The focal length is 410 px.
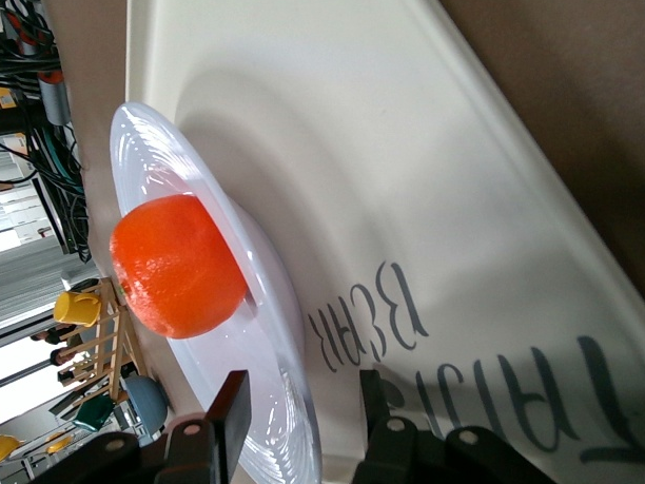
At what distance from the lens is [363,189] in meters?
0.133

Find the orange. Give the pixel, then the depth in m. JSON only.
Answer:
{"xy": [178, 265], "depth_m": 0.195}

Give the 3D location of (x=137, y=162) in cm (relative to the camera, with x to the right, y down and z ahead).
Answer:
(-10.3, -4.4, 22.7)

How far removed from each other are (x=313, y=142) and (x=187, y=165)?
5.1 cm

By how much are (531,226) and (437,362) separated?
2.42 inches

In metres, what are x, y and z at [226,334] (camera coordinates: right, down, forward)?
(-0.068, 0.065, 0.288)

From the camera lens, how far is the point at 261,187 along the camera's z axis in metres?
0.188

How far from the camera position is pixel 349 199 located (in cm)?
14.1

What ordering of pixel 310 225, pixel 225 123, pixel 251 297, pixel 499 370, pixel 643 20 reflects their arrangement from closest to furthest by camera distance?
pixel 643 20
pixel 499 370
pixel 310 225
pixel 225 123
pixel 251 297

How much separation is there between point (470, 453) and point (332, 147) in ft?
0.324

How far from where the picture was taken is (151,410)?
0.833 m

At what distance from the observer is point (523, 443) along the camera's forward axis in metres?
0.116

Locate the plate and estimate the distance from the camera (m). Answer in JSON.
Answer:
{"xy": [150, 156], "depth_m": 0.211}

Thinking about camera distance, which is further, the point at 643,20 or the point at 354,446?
the point at 354,446

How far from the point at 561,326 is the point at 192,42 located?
0.628 ft

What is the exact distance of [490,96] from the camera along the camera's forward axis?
0.086m

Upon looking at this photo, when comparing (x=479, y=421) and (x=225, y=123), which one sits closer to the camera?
(x=479, y=421)

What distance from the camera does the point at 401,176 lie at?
0.387ft

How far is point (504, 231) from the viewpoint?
0.097 meters
